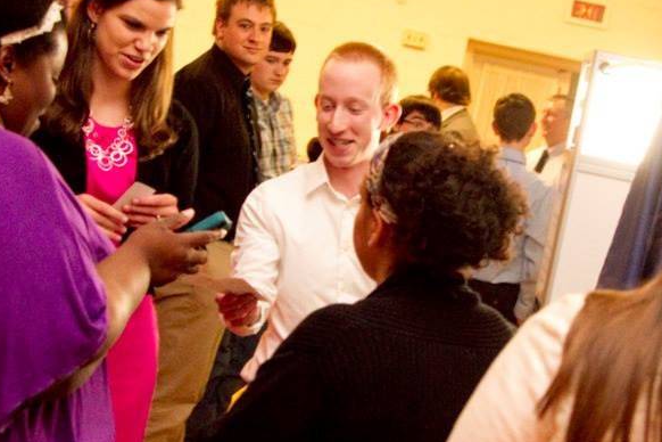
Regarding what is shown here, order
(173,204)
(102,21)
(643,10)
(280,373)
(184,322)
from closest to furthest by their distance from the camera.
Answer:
(280,373) < (173,204) < (102,21) < (184,322) < (643,10)

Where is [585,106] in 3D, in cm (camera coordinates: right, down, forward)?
(106, -48, 493)

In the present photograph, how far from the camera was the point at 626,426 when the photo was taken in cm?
110

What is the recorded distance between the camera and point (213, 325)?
3801 mm

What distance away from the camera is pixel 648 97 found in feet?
16.1

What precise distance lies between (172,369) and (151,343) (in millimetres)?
1745

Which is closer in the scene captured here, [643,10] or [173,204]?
[173,204]

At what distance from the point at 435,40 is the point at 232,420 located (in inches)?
326

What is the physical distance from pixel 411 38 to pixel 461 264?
805cm

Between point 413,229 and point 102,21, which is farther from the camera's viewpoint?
point 102,21

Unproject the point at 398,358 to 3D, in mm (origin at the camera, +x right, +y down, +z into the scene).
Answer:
(94, 191, 1663)

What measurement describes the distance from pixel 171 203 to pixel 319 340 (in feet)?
2.49

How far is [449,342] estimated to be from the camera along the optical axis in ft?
5.62

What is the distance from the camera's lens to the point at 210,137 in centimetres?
420

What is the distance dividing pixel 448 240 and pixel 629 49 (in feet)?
27.5

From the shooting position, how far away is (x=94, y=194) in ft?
10.1

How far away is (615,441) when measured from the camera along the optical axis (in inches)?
43.6

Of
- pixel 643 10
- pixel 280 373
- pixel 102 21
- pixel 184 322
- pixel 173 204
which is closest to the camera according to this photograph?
pixel 280 373

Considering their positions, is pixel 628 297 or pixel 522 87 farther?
pixel 522 87

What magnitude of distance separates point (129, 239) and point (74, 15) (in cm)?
130

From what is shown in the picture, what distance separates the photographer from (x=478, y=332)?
1754mm

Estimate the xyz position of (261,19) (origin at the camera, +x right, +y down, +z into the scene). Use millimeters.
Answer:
(-254, -733, 4405)

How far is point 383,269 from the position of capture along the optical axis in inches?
71.9
